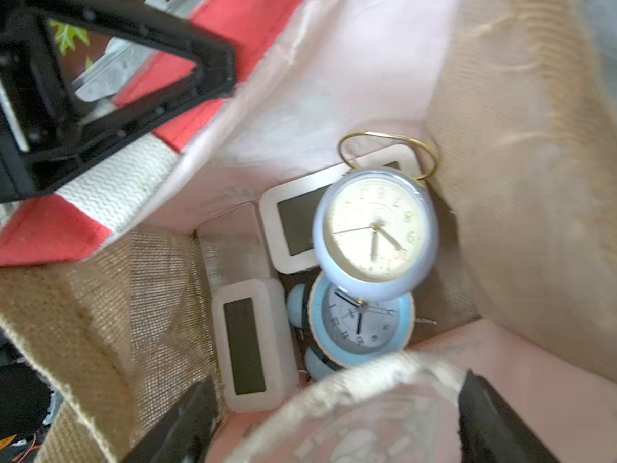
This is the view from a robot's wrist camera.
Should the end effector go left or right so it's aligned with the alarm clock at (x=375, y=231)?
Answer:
That's right.
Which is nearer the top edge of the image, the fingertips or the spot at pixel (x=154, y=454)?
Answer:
The fingertips are closer to the top edge than the spot at pixel (x=154, y=454).
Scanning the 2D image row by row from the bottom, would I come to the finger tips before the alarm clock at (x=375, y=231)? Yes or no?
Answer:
Yes.
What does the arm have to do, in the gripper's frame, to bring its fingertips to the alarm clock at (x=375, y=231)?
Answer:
Move the gripper 1.1 inches to the right, 1.2 inches down and 5.3 inches forward.
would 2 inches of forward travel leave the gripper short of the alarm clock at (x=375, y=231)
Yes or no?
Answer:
Yes.
